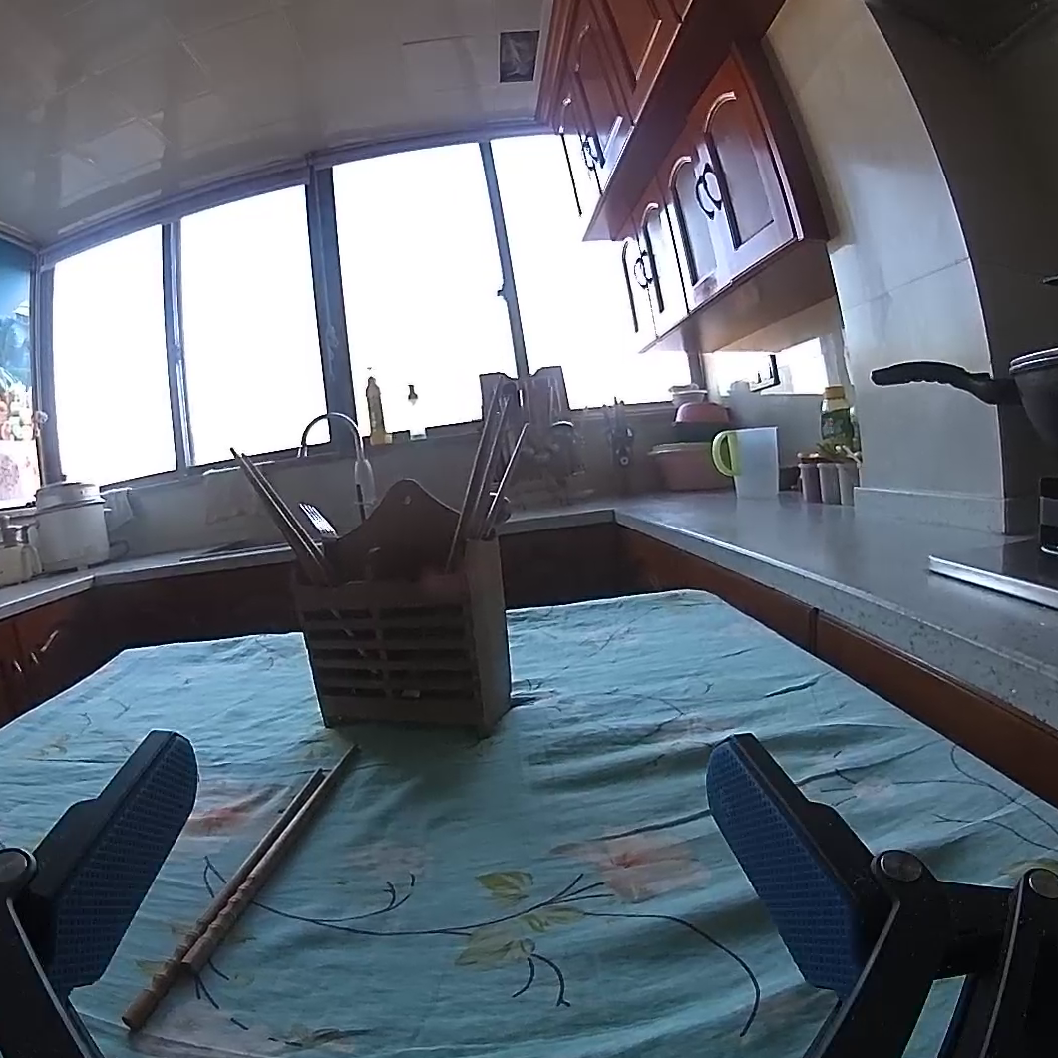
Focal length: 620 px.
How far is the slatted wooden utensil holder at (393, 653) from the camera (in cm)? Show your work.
Real size ≈ 15.4 cm
Edge pixels: (310, 663), (506, 633)
Size in pixels = √((506 - 310)² + (663 - 633)²) = 198 px
Depth = focal length × real size / size in pixels = 620 × 15.4 / 198 = 48.2 cm
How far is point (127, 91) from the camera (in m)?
1.326
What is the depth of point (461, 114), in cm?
187.3
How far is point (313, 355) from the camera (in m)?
2.167
